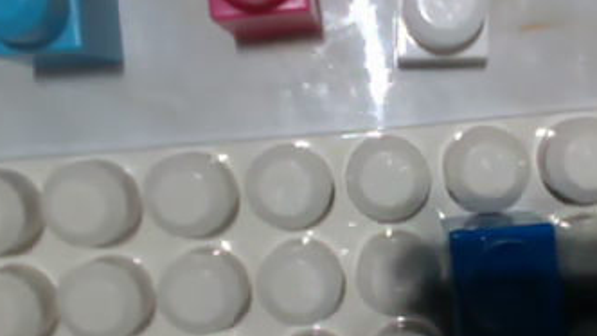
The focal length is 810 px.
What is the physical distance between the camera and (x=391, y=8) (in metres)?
0.29

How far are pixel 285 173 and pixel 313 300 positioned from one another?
42mm

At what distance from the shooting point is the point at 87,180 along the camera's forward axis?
0.866 ft

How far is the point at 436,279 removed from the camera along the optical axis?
26.3 centimetres

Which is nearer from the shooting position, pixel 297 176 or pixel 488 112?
pixel 297 176

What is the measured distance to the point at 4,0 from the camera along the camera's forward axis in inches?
9.53

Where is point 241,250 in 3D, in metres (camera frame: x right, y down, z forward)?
(-0.019, 0.028, 0.275)

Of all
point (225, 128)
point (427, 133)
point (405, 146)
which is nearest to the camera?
point (405, 146)

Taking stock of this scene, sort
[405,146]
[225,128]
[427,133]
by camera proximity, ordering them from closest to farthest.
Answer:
[405,146] → [427,133] → [225,128]

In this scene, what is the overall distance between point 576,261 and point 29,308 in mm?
176

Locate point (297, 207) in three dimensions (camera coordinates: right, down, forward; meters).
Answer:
(0.000, 0.013, 0.258)

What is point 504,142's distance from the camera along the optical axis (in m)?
0.25

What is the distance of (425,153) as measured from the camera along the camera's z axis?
0.26 metres

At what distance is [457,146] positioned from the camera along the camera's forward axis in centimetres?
25.7

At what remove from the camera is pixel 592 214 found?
258 millimetres

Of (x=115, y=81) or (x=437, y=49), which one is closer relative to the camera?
(x=437, y=49)

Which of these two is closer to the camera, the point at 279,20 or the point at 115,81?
the point at 279,20

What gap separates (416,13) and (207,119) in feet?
0.29

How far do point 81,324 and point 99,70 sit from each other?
0.09m

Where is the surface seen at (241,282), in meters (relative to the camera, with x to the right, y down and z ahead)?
(-0.018, 0.037, 0.267)

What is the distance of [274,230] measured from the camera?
0.895 ft

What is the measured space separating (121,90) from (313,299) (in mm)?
104

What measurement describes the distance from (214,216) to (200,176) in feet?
0.04
